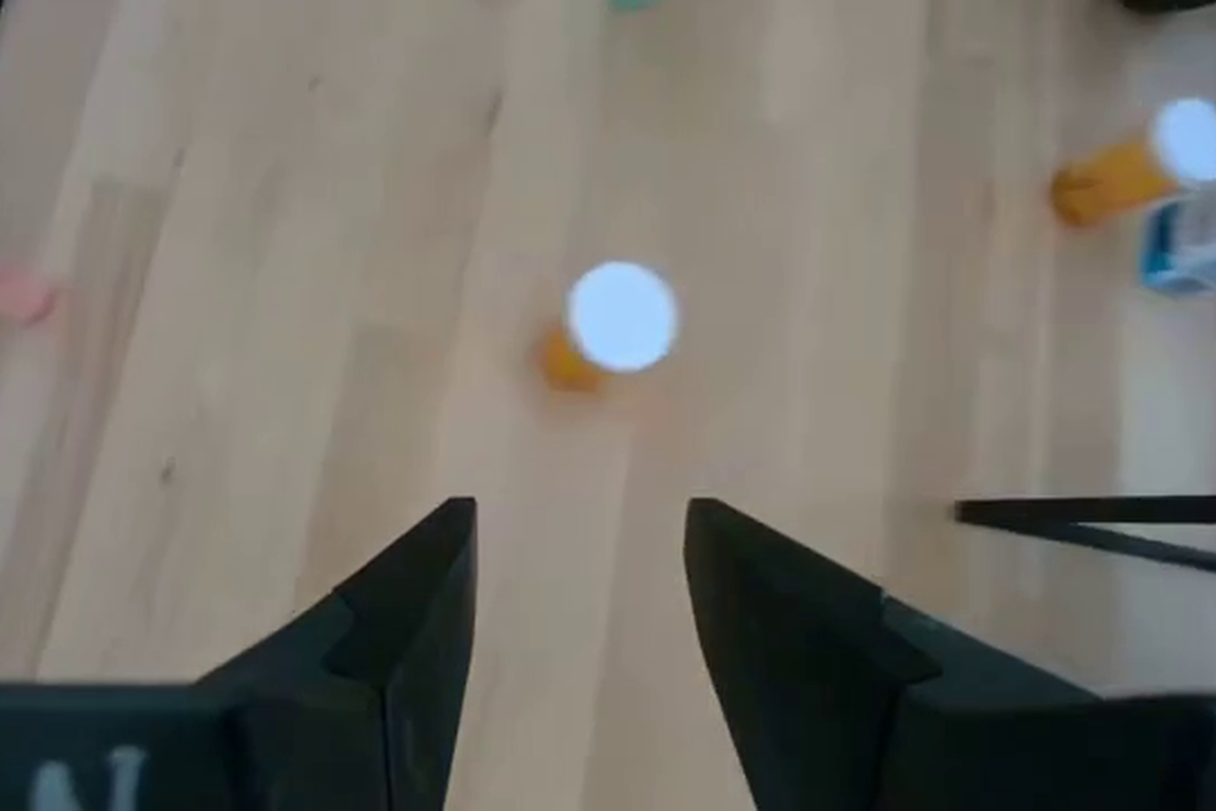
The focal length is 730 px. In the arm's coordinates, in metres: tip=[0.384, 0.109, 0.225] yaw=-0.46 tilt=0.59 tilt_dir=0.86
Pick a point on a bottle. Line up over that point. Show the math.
Bottle: at (613, 321)
Spot straight below the gripper: (452, 548)
Gap right in the image: about 0.058 m
Gap up in the image: about 0.089 m
Image right, in the arm's axes = (cos(yaw), sin(yaw)) = (cos(-0.46), sin(-0.46)) = (0.896, -0.444)
Image up, in the arm's axes = (-sin(yaw), cos(yaw)) = (0.444, 0.896)
Move = gap right * image right + gap up * image up = 0.058 * (0.896, -0.444) + 0.089 * (0.444, 0.896) = (0.091, 0.054) m
Goal = tip + move = (0.384, 0.109) + (0.091, 0.054) = (0.475, 0.163) m
Length of the move = sqrt(0.091^2 + 0.054^2) = 0.106 m
Lined up before the move (within 0.02 m)? 0.106 >= 0.02, so no
